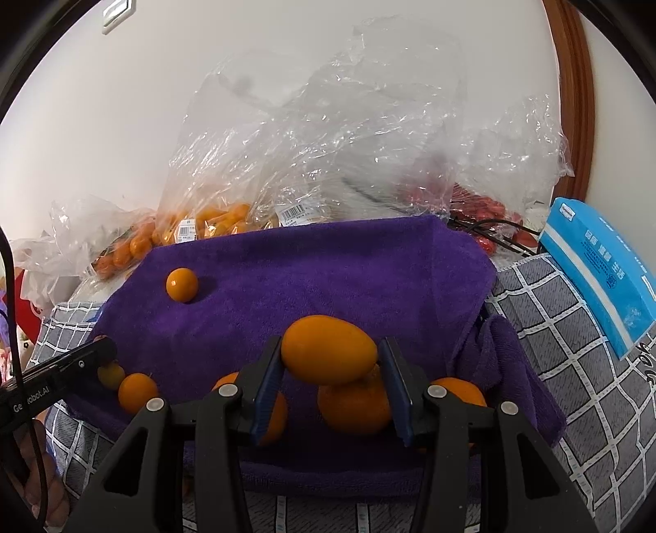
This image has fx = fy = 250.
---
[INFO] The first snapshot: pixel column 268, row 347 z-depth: 10.2 cm
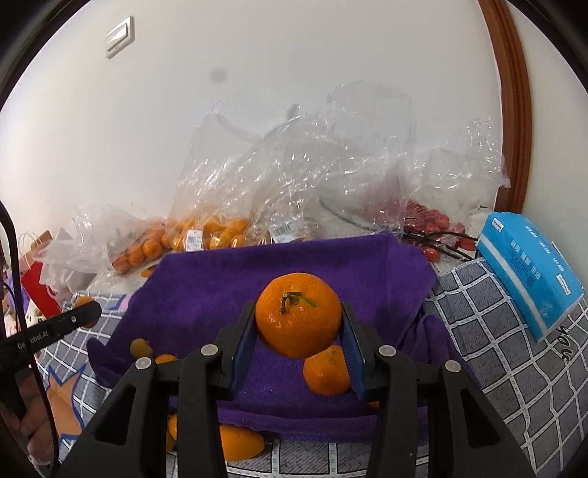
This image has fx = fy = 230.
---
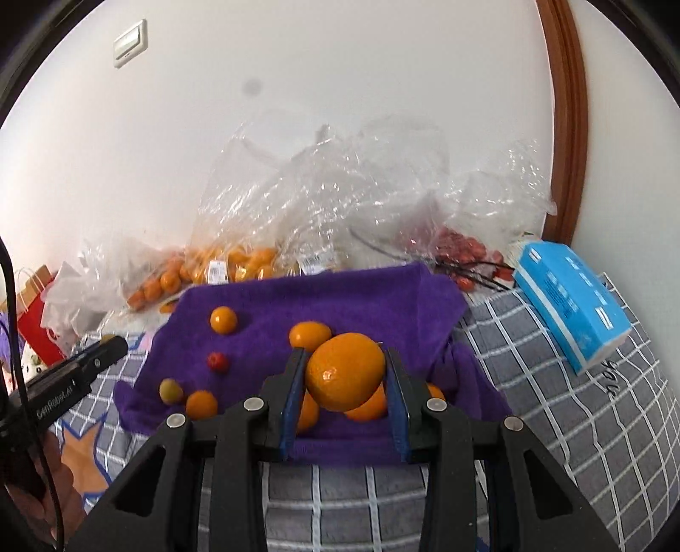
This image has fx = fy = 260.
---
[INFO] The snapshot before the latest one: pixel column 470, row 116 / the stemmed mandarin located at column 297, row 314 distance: 48.2 cm
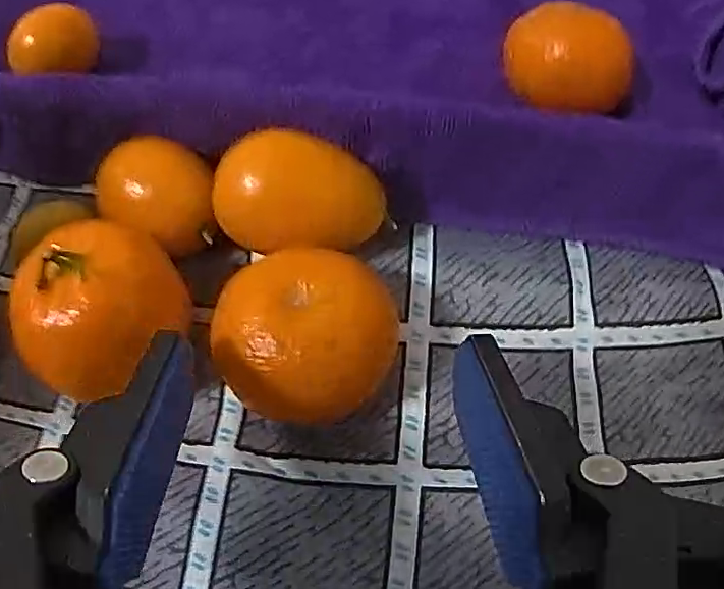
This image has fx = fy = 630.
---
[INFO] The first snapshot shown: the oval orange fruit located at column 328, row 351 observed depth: 9.7 cm
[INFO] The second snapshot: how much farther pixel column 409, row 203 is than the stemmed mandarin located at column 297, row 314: 22.2 cm
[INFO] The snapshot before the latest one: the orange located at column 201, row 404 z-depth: 19.5 cm
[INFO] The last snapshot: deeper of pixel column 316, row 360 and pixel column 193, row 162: pixel column 193, row 162
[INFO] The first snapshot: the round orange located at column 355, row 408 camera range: 10.3 cm
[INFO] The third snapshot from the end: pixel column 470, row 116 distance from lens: 28.5 cm
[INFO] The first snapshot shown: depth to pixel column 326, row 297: 20.2 cm
